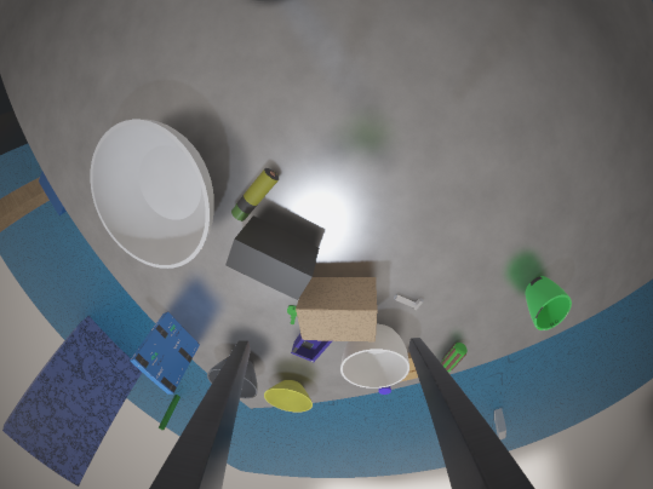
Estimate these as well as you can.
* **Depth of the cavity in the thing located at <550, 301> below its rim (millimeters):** 54
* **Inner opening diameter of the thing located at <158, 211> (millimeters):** 183
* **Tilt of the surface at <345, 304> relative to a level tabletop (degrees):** 88
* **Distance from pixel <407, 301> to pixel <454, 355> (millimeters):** 141
